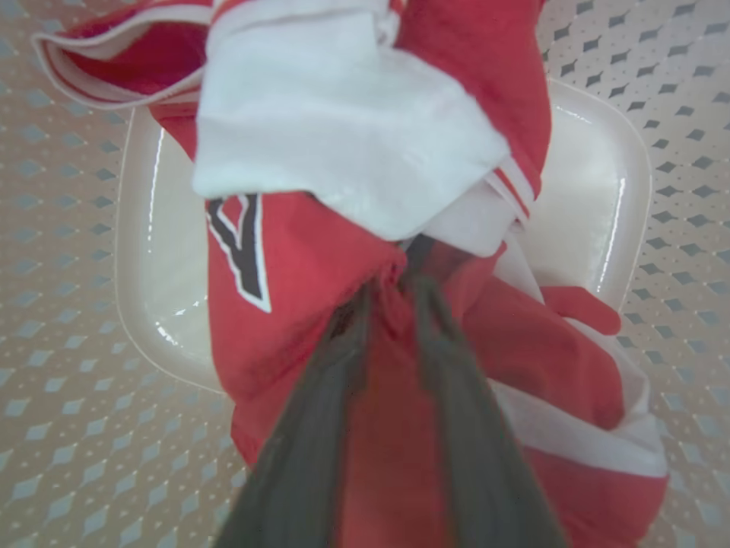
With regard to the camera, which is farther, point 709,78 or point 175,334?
point 175,334

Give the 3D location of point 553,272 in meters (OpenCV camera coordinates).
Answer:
(0.107, -0.001, 0.202)

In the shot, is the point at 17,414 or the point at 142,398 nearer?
the point at 17,414

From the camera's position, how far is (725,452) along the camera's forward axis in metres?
0.11

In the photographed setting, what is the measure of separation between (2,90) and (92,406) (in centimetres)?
12.8

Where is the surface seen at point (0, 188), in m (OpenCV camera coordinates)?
(-0.134, -0.031, 0.142)

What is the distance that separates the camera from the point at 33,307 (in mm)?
162

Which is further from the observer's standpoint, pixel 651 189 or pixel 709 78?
pixel 651 189

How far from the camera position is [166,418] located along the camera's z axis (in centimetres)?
18.6

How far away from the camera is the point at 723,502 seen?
11.0 centimetres

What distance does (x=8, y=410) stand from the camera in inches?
5.80

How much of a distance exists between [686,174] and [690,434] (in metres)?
0.11

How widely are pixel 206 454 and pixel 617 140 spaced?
25.1 cm

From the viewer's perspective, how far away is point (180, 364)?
21.2 centimetres

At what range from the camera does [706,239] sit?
0.452ft

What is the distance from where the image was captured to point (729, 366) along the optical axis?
0.396 ft

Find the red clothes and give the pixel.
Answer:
(296, 266)

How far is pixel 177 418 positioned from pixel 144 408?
0.051 ft
